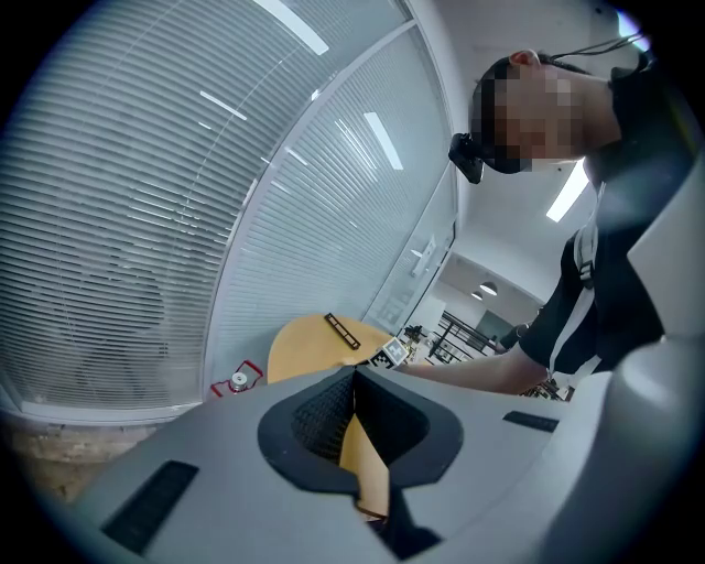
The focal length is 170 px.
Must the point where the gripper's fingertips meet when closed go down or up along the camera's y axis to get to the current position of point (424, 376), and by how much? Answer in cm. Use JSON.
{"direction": "down", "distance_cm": 18.5}

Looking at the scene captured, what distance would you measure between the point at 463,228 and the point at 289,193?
3.151 meters

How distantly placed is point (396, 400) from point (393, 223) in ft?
3.600

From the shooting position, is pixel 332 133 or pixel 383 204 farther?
pixel 383 204

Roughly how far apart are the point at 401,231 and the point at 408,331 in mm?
698

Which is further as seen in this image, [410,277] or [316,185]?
[410,277]

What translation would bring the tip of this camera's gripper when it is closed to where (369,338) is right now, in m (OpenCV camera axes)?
(0.086, 0.264, 0.788)

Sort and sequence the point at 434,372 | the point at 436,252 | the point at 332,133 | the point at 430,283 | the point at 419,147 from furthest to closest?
the point at 430,283 > the point at 436,252 > the point at 419,147 > the point at 332,133 > the point at 434,372

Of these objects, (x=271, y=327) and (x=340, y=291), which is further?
(x=340, y=291)

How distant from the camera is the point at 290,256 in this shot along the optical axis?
2.104 feet

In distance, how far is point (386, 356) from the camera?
411mm

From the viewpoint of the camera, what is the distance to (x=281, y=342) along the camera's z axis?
1.712 ft

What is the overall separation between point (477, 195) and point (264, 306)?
3105 mm

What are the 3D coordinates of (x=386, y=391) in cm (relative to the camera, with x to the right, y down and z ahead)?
(1.6, 5.3, 7.2)

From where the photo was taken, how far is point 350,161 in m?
0.596

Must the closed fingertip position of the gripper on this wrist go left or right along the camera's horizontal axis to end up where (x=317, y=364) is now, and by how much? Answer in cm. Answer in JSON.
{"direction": "left", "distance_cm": 12.4}

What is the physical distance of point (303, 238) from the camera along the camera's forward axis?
0.643 m

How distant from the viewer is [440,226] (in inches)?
68.32

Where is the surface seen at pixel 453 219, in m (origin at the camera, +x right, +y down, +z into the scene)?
(1.423, -0.883, 2.069)

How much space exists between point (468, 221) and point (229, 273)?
360.2 centimetres

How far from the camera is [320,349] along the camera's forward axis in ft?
1.946

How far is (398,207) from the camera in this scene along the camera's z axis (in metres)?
0.988

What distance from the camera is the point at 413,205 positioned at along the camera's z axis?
110.3 cm

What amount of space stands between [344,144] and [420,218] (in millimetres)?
939

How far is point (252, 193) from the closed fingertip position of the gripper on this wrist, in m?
0.542

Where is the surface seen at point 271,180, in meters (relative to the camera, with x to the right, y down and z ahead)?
(-0.247, -0.311, 0.432)

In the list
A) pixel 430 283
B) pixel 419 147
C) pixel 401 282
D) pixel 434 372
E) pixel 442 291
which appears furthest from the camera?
pixel 442 291
